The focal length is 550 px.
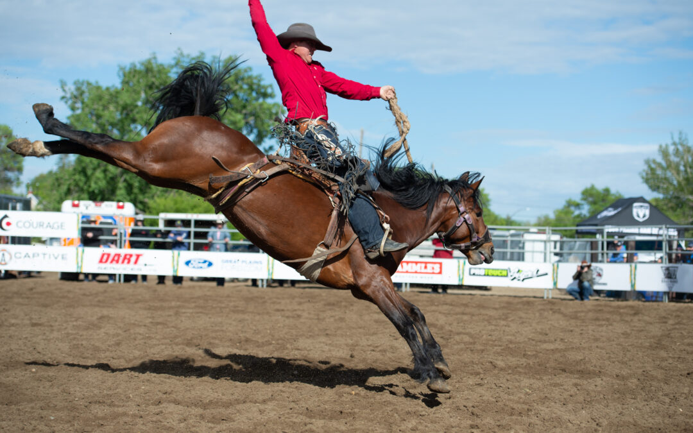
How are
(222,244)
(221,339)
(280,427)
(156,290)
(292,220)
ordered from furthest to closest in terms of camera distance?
(222,244) → (156,290) → (221,339) → (292,220) → (280,427)

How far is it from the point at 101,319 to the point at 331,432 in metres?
6.56

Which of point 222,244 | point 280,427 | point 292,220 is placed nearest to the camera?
point 280,427

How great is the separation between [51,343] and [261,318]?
3597 mm

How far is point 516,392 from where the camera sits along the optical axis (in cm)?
550

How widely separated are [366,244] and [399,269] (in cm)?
1026

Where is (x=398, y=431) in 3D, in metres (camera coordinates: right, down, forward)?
(0.41, 1.67, 4.26)

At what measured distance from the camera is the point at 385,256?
17.5 ft

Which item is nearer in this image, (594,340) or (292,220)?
(292,220)

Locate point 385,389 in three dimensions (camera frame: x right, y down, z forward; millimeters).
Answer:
(402, 1763, 5582)

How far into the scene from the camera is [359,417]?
460 centimetres

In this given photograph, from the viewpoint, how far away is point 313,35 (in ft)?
17.5

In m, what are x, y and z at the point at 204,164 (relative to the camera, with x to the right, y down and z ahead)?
(-1.29, -0.47, 4.96)

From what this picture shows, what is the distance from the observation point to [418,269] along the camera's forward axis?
50.1 feet

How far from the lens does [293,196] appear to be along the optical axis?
5.09 meters

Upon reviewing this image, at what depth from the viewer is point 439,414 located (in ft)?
15.4

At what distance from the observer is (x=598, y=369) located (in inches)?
259

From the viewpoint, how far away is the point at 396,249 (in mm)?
5109

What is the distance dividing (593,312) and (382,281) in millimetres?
7970

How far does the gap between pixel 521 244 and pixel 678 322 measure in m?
10.1

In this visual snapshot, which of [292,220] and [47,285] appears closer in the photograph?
[292,220]

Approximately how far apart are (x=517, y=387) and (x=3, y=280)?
14.8 meters

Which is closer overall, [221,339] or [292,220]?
[292,220]
